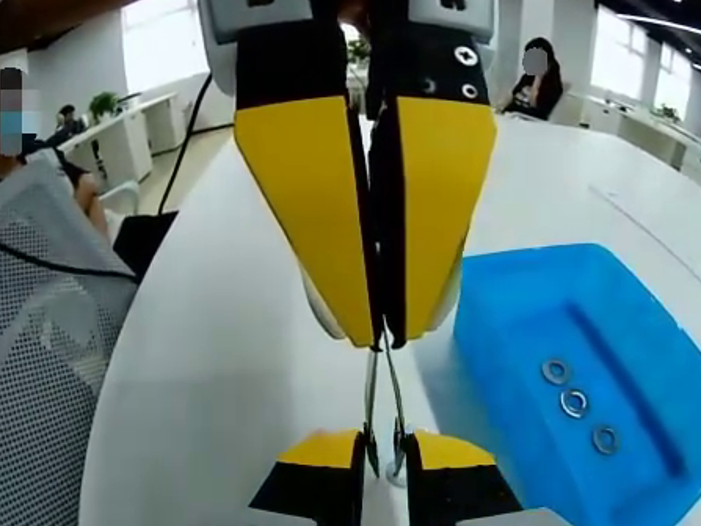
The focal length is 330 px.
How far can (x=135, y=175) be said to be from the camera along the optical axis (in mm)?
2771

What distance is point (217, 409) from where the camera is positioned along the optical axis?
0.16 m

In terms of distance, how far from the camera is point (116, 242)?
0.70m

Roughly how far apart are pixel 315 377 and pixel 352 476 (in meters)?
0.11

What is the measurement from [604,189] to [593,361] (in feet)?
1.23

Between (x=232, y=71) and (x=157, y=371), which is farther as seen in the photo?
(x=157, y=371)

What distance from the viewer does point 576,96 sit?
2.63 meters

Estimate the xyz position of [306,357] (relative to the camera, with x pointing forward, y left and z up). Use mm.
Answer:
(191, 27, -55)

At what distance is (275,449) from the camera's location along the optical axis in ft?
0.47

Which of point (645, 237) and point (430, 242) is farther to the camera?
point (645, 237)

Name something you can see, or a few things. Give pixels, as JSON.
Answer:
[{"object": "thin metal tweezers", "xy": [397, 393]}]

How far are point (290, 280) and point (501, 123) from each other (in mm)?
709

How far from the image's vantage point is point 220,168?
487 mm

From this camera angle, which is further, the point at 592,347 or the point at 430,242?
the point at 592,347

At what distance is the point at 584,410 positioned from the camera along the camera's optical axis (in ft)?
0.45

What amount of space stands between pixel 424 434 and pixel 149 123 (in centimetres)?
440.4

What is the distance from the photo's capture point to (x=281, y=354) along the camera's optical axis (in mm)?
194

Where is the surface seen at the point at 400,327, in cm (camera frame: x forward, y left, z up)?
(6.5, -1.0, -1.3)
